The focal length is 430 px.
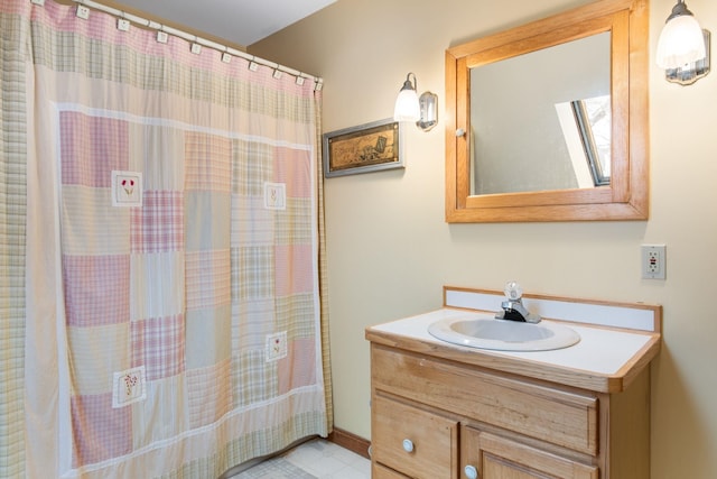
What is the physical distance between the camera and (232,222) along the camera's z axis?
203cm

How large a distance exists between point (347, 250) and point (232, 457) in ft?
3.75

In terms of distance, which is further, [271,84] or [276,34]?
[276,34]

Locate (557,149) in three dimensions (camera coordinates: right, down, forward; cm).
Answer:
(73, -33, 159)

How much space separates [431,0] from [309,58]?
0.83 meters

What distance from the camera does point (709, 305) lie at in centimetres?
130

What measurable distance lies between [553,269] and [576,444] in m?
0.70

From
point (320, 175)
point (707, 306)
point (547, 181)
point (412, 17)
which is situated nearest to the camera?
point (707, 306)

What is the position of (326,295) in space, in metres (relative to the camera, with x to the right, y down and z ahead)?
(-0.18, 0.31, 2.42)

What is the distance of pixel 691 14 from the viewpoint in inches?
48.8

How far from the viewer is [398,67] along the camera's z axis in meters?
2.05

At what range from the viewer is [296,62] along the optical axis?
8.39ft

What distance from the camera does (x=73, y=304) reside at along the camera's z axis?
1.55 m

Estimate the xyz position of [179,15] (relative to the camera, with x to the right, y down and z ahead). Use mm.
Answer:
(-1005, -1261, 2424)

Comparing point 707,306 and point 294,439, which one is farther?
point 294,439

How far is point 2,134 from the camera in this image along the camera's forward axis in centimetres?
141

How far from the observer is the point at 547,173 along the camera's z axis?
1.61 m

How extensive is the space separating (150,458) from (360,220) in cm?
139

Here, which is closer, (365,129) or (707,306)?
(707,306)

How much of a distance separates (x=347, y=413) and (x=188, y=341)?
0.96 meters

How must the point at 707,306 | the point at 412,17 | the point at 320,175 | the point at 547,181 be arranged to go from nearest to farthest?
the point at 707,306 < the point at 547,181 < the point at 412,17 < the point at 320,175

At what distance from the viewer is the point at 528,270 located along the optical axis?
1.66 meters

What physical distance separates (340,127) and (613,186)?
1373 mm
